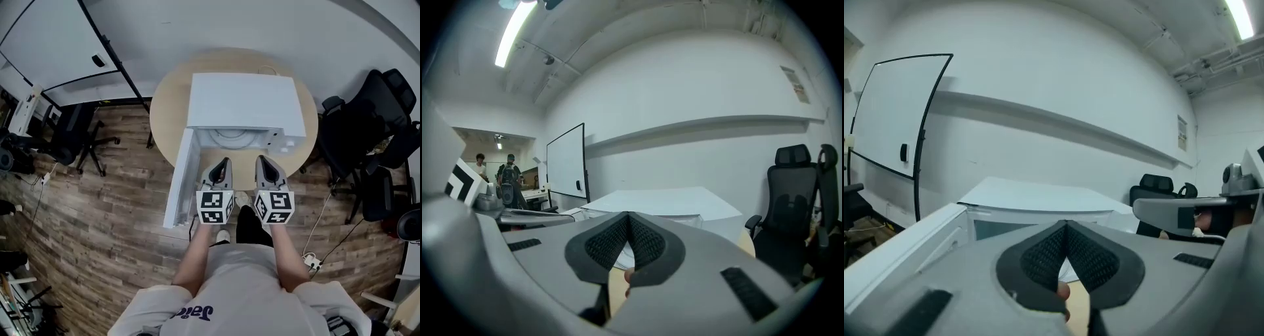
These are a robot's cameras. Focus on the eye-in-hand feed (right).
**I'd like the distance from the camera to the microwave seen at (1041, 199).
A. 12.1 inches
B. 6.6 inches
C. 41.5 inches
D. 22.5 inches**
A. 12.1 inches

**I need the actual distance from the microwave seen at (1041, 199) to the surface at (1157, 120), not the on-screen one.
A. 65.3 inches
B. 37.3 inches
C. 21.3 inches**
A. 65.3 inches

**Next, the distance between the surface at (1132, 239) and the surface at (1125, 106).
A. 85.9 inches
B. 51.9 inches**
B. 51.9 inches

